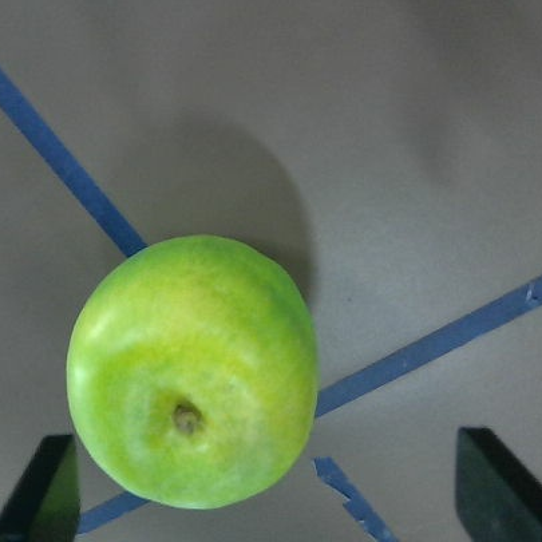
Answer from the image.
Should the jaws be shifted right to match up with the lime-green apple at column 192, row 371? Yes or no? No.
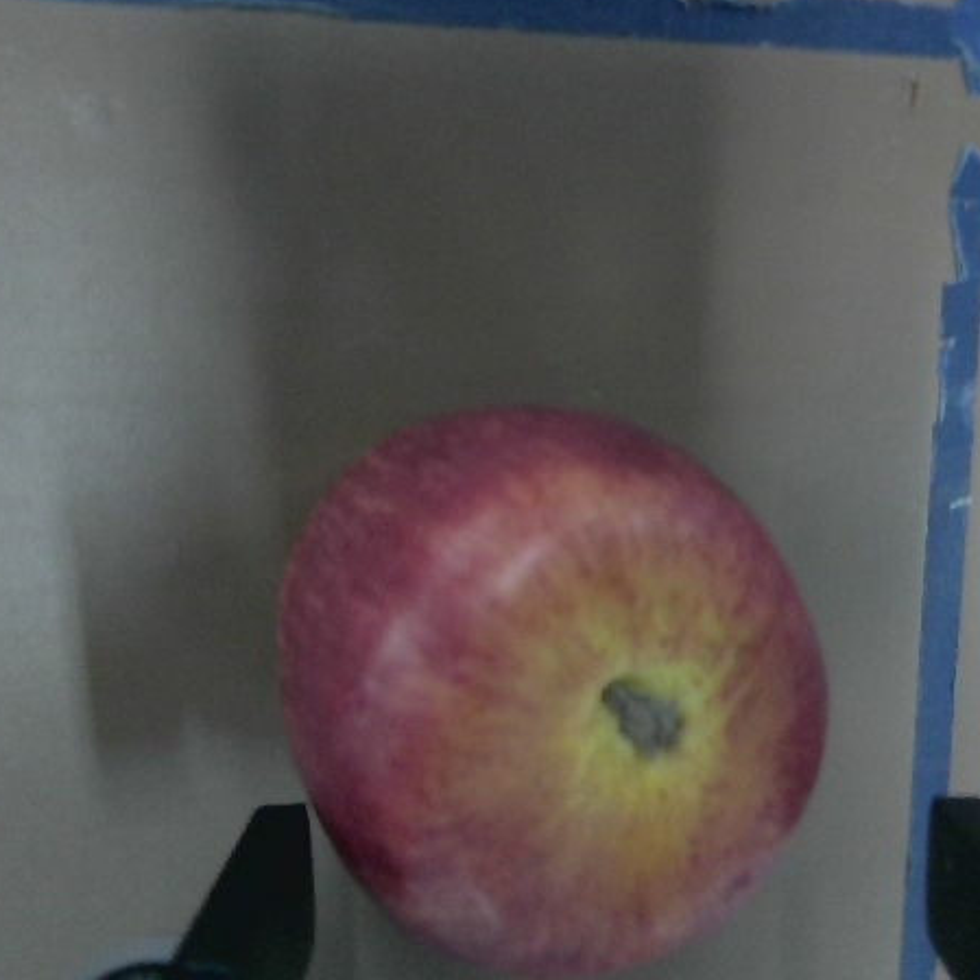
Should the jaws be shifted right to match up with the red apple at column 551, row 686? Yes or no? No.
